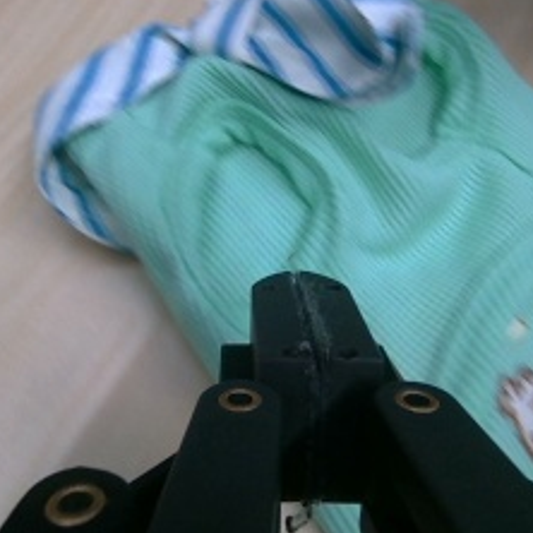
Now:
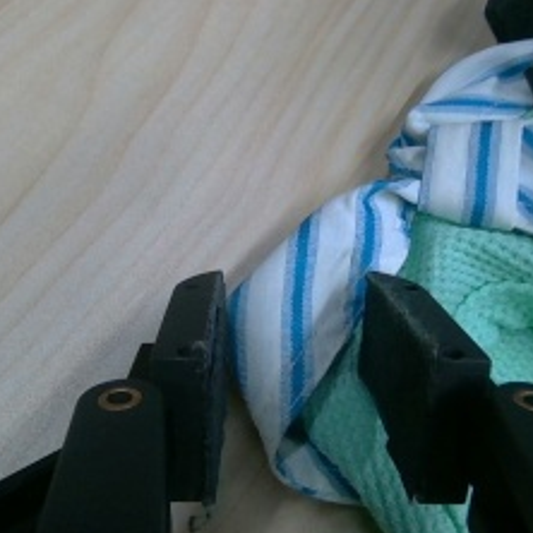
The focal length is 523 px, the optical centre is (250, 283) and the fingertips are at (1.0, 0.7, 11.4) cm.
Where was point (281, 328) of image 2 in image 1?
[66, 102]
